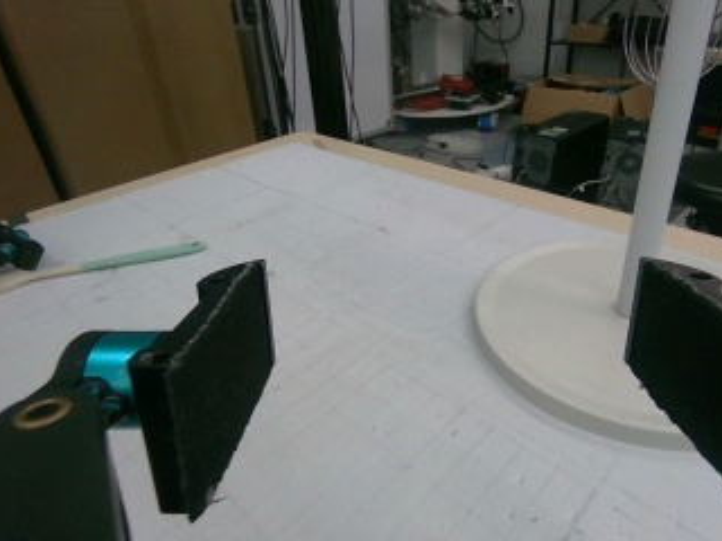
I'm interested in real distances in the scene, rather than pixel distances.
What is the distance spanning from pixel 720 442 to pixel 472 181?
0.55 m

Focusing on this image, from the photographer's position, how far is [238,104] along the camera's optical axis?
2.08 metres

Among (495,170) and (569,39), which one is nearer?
(495,170)

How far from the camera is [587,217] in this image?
1.604ft

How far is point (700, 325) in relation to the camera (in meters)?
0.08

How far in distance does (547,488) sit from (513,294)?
0.15 metres

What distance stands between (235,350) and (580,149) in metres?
1.83

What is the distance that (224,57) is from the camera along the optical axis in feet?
6.49

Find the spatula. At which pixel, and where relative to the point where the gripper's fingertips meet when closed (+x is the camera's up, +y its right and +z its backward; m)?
[91,267], offset (0.009, -0.261, -0.352)

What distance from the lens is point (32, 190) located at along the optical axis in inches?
69.44

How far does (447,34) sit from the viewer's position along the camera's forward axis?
117.66 inches

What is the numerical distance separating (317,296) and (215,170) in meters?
0.36

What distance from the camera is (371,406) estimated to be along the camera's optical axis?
28.6 centimetres

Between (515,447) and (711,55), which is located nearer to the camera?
(515,447)

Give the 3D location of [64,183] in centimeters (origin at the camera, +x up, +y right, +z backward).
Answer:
(30.6, -103.8, -179.9)

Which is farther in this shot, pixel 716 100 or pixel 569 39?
pixel 569 39

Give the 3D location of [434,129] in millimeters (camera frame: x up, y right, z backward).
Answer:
(869, 455, -2992)

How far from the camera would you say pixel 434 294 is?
378 millimetres
